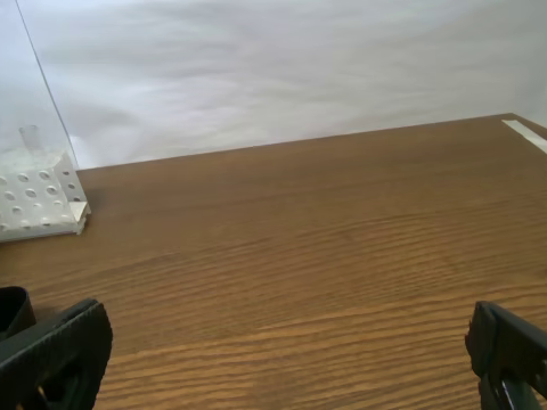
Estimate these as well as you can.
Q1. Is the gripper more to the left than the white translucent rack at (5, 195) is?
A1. nope

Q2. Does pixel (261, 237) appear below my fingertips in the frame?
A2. nope

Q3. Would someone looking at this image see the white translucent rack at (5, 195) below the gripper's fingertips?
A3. nope

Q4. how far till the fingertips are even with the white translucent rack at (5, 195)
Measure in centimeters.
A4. 26.1 cm

